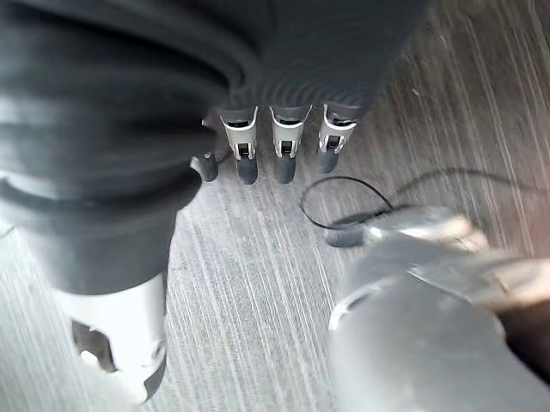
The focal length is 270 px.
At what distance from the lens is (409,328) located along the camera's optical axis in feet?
0.387

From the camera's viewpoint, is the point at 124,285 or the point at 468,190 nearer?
the point at 124,285

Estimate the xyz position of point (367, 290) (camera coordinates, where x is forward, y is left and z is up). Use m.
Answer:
(0.147, -0.057, -0.038)

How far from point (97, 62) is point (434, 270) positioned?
166 millimetres

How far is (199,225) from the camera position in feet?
1.882

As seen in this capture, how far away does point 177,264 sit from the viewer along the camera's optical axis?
0.588 metres

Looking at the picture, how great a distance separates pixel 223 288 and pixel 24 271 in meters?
0.456

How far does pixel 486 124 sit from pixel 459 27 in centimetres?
18.6

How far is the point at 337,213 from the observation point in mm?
557

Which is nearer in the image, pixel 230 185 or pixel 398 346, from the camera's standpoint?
pixel 398 346

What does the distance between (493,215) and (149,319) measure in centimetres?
67.3

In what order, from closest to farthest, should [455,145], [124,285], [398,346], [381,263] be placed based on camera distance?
[124,285] < [398,346] < [381,263] < [455,145]

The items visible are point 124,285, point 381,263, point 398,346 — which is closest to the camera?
point 124,285

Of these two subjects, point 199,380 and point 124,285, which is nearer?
point 124,285

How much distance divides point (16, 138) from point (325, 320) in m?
0.614

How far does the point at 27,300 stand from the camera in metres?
0.624

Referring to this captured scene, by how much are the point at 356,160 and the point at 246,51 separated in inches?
20.62

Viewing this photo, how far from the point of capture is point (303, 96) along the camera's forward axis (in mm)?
86

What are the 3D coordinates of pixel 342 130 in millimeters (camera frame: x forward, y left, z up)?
(132, -39, 44)

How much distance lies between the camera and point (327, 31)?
0.063m

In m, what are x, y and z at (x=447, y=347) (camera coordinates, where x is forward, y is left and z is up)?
(0.105, -0.072, -0.049)

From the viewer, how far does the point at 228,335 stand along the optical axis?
1.983 ft

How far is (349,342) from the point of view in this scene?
13.3cm
